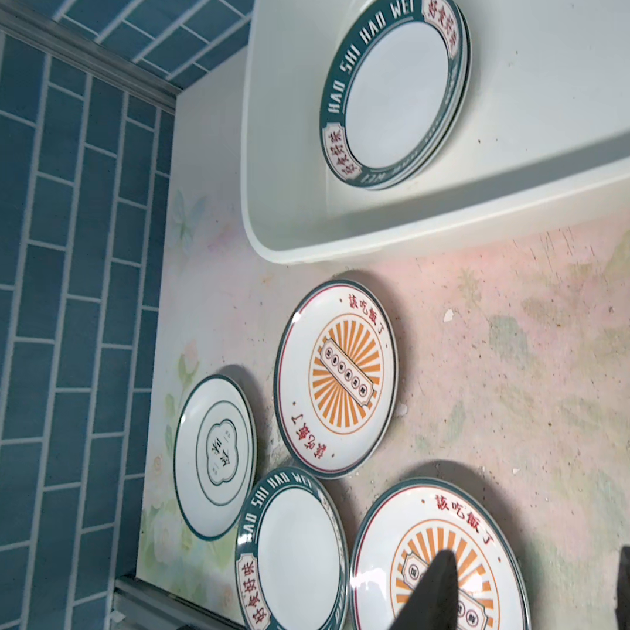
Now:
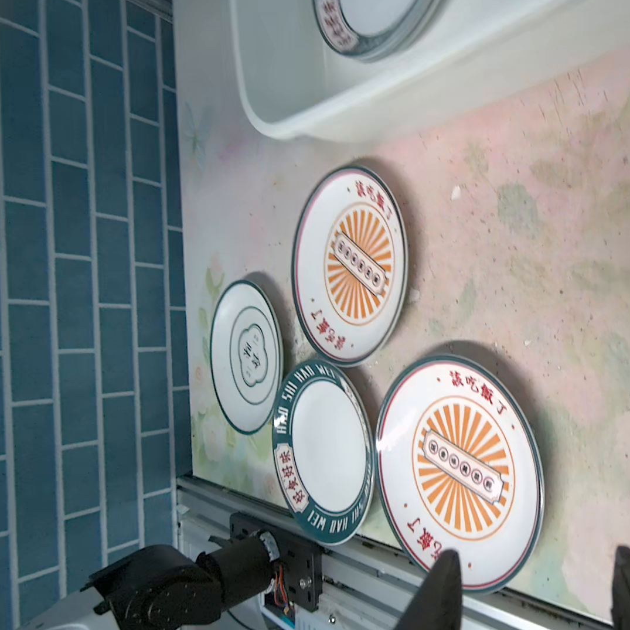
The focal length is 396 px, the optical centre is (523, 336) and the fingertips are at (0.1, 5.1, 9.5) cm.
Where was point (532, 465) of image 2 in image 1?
[517, 601]
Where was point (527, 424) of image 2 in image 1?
[513, 558]
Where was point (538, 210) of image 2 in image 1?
[529, 343]
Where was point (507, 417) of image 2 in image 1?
[493, 548]
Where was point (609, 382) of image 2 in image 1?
[596, 519]
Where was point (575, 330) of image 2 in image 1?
[563, 464]
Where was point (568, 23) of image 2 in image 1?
[563, 206]
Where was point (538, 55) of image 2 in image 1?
[534, 221]
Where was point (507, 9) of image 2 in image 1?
[511, 196]
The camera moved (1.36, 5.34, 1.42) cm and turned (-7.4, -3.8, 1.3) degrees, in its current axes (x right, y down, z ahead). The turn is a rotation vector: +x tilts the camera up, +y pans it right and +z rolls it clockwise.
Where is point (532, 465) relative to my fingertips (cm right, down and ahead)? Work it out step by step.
In image 1: (517, 601)
Lens distortion: small, but non-square pixels can throw off triangulation
Depth ≈ 28.8 cm
Right of the camera ≈ 0.6 cm
Down from the camera ≈ 8.7 cm
From the fingertips = (right, down, depth) − fingertips = (0.6, 8.7, 28.8) − (0.1, 5.1, 9.5) = (0.5, 3.6, 19.3) cm
Would closing now pinch that exact spot? no
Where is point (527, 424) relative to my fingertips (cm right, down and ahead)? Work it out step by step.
In image 1: (513, 558)
Lens distortion: small, but non-square pixels can throw off triangulation
Depth ≈ 28.6 cm
Right of the camera ≈ 0.3 cm
Down from the camera ≈ 5.9 cm
From the fingertips = (right, down, depth) − fingertips = (0.3, 5.9, 28.6) − (0.1, 5.1, 9.5) = (0.2, 0.8, 19.1) cm
Would closing now pinch that exact spot? no
